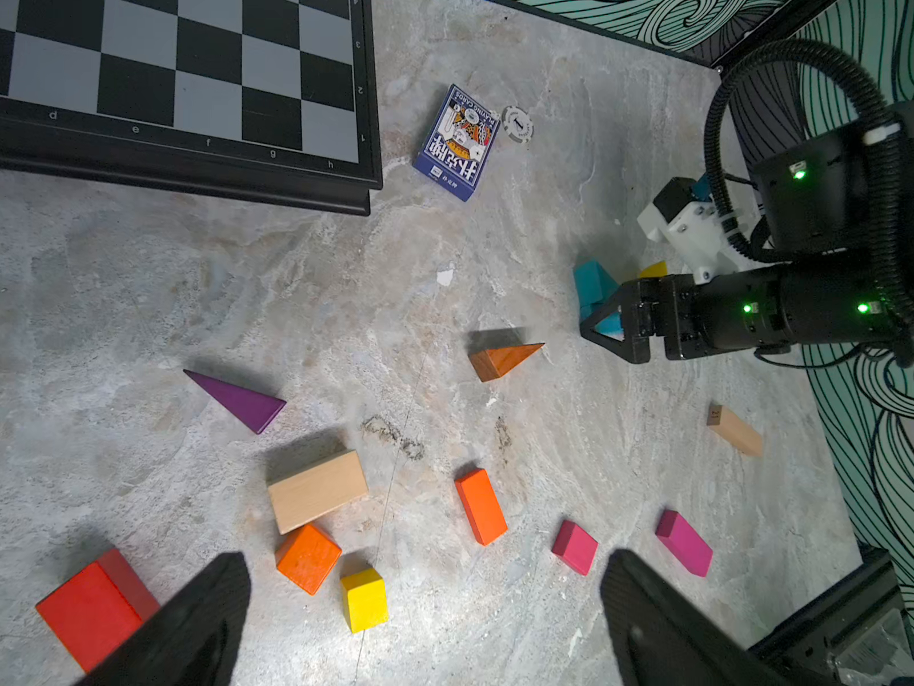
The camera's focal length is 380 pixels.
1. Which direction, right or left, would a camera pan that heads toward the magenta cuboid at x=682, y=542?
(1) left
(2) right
2
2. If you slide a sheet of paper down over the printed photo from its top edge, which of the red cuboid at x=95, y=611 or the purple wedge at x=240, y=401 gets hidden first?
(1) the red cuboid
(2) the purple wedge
2
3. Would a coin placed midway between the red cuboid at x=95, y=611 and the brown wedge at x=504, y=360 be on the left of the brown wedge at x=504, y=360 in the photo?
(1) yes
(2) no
1
